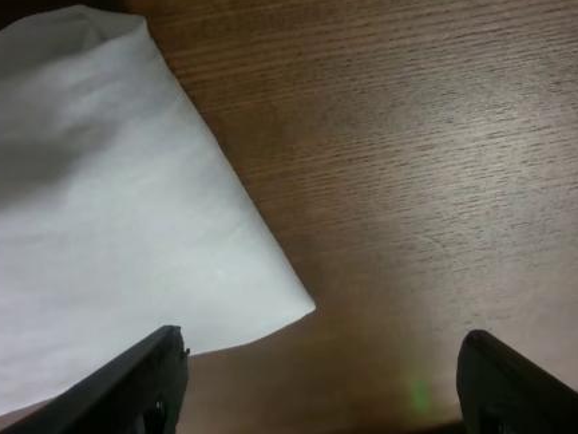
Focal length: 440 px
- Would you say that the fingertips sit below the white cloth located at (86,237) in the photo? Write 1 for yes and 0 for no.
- 1.
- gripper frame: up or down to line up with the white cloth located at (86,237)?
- Down.
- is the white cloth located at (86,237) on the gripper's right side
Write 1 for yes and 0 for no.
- 0
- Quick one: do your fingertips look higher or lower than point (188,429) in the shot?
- Higher.
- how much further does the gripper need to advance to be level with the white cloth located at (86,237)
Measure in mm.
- Roughly 81 millimetres.
